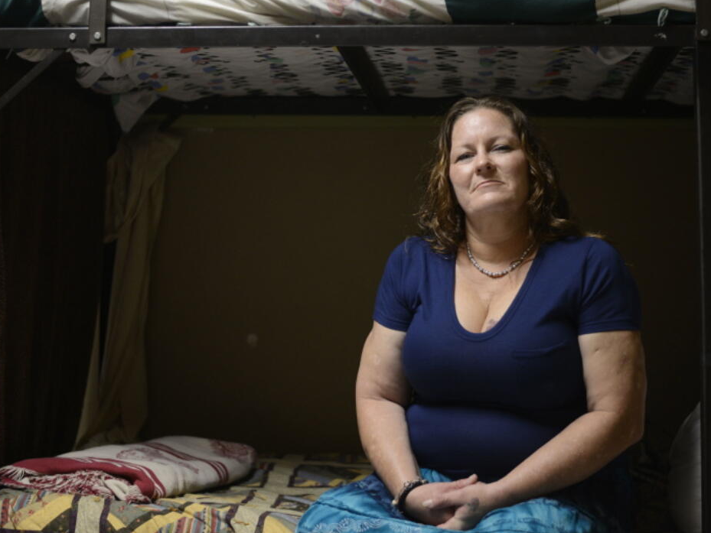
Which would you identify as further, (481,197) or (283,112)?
(283,112)

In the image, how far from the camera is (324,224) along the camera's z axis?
11.3 ft

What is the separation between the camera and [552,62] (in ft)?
8.96

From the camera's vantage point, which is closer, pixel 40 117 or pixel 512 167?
pixel 512 167

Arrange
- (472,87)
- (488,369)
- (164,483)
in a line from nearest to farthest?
1. (488,369)
2. (164,483)
3. (472,87)

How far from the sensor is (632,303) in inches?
80.2

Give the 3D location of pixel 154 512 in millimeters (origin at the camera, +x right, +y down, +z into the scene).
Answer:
(-550, 673, 2336)

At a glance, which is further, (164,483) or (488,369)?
(164,483)

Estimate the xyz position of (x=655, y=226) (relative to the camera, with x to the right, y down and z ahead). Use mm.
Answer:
(1169, -155, 3330)

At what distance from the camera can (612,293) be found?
79.4 inches

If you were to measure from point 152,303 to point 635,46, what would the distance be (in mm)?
2158

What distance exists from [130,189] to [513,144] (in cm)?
174

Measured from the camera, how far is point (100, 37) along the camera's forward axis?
2315 millimetres

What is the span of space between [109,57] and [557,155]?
172cm

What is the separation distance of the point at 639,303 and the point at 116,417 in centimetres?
217

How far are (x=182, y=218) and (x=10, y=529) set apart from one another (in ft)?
4.89

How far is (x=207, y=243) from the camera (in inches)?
138

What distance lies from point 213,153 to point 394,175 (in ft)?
2.45

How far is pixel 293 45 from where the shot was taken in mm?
2265

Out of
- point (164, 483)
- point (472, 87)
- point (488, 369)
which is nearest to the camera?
point (488, 369)

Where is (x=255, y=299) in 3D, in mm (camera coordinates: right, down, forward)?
(-408, 134, 3486)

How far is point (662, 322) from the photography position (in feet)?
10.9

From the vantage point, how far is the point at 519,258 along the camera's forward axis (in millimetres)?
2195
